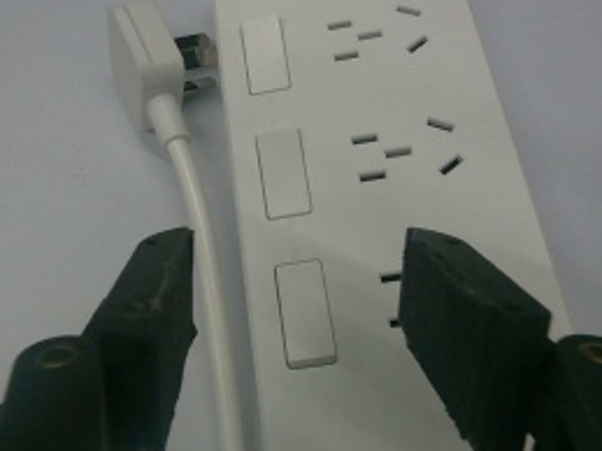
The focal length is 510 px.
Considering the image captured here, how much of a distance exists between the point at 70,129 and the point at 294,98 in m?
0.095

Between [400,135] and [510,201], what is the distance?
3.7 centimetres

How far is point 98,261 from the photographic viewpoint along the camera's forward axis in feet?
0.581

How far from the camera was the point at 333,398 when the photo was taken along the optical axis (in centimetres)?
13.5

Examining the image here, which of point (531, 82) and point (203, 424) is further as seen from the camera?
point (531, 82)

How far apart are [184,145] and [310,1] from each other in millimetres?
67

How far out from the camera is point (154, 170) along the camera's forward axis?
0.615 feet

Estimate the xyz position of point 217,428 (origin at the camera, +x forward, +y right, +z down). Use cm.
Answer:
(15.7, -2.7, 6.4)

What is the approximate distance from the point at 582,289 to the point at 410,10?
10.5 centimetres

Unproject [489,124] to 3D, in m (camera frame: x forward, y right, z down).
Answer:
(0.158, 0.056, -0.030)

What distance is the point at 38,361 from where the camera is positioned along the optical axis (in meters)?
0.063

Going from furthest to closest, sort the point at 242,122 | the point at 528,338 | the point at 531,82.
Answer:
1. the point at 531,82
2. the point at 242,122
3. the point at 528,338

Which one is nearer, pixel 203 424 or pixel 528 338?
pixel 528 338

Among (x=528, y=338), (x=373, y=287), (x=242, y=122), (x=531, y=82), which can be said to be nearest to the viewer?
(x=528, y=338)

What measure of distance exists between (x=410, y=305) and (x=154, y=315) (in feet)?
0.166

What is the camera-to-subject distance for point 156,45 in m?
0.166

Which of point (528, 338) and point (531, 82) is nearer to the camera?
point (528, 338)

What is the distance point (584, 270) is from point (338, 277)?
8.1 centimetres

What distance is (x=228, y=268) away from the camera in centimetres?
17.3

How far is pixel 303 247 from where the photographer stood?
14.9 centimetres

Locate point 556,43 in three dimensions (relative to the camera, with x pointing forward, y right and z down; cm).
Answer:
(19.3, 9.2, -6.6)

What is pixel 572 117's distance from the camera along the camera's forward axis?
0.183 metres

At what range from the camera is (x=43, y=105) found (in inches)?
7.90
